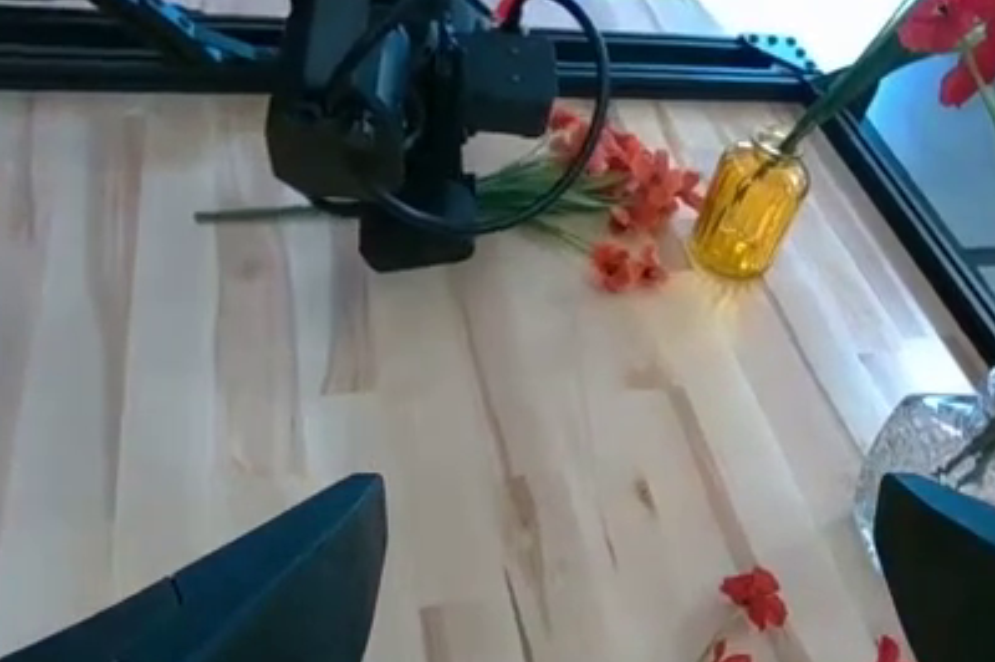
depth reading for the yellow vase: 515mm
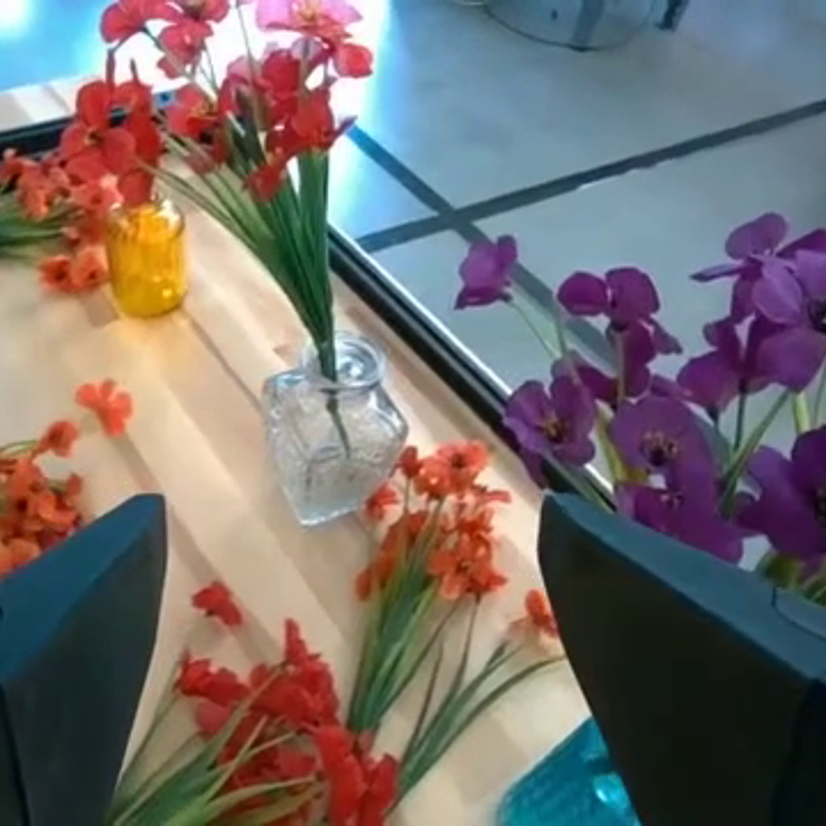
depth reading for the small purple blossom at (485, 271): 263mm
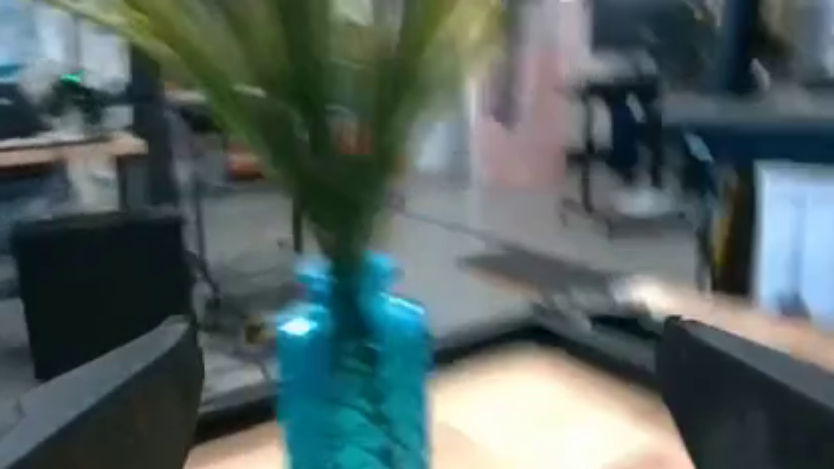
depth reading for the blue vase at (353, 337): 206mm
